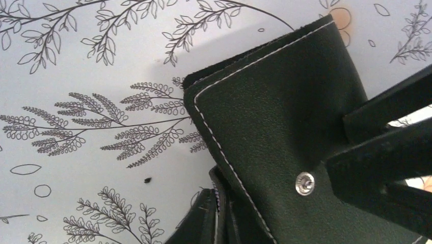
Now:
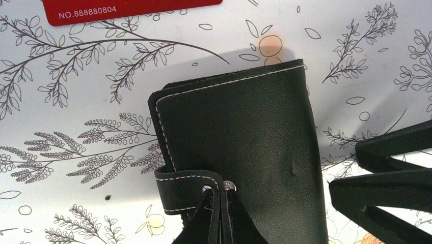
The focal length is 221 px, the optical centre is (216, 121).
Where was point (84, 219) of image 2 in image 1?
[115, 206]
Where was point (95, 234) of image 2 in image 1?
[126, 226]
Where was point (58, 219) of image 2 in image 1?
[82, 205]
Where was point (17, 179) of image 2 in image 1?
[38, 150]
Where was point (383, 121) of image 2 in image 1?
out of view
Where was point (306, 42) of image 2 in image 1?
[374, 19]
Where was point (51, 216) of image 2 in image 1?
[74, 200]
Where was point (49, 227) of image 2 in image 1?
[69, 215]
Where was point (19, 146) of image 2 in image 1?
[48, 108]
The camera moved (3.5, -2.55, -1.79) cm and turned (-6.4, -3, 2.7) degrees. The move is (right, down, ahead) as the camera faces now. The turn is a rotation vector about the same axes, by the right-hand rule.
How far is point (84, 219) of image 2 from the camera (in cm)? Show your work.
In image 1: (115, 206)
Lens distortion: small
With the camera's turn undone = (115, 206) rotated by (6.4, 3, -2.7) degrees = (135, 181)
Parallax in x = 135 - 84 = 51 px
Pixels from centre = 135 - 216 = -81 px
Depth = (focal length · move right - pixels from centre · move ahead) / parallax = (221 · 3.5 - (-81) · (-1.79)) / 51 = (773.5 - 144.99) / 51 = 628.51 / 51 = 12.3 cm
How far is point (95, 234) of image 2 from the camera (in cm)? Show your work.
In image 1: (126, 226)
Lens distortion: small
With the camera's turn undone = (126, 226) rotated by (6.4, 3, -2.7) degrees = (147, 199)
Parallax in x = 147 - 95 = 52 px
Pixels from centre = 147 - 216 = -69 px
Depth = (focal length · move right - pixels from centre · move ahead) / parallax = (221 · 3.5 - (-69) · (-1.79)) / 52 = (773.5 - 123.51) / 52 = 649.99 / 52 = 12.5 cm
